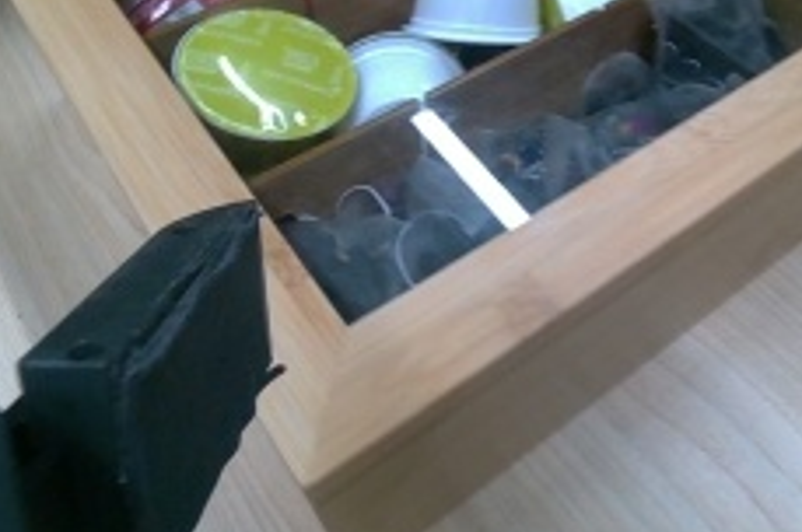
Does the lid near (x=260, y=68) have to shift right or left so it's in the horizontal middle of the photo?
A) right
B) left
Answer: A
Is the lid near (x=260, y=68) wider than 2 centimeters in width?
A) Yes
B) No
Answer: A
